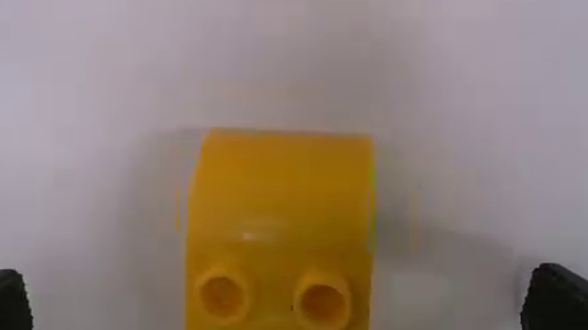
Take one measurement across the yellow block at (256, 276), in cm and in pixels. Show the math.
True span ~ 3.0 cm
Edge pixels: (186, 275), (370, 279)
Apparent span = sqrt((370 - 186)**2 + (279 - 275)**2) = 184 px
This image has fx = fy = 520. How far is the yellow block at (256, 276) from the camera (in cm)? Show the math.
Depth = focal length * true span / apparent span = 520 * 3.0 / 184 = 8.5 cm
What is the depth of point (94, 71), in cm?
10.8
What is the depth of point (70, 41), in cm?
10.8
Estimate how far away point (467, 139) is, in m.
0.100
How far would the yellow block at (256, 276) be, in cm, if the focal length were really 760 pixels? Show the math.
Depth = focal length * true span / apparent span = 760 * 3.0 / 184 = 12.4 cm
